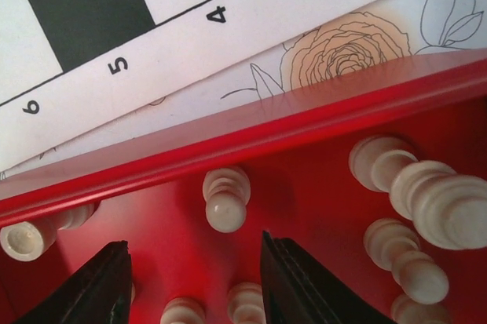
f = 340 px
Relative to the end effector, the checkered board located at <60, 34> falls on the left.
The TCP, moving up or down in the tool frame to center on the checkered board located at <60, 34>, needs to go 2 inches up.
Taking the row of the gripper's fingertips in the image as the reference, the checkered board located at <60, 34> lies above it.
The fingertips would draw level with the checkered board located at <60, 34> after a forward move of 2 inches.
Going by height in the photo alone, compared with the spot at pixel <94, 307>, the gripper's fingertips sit higher.
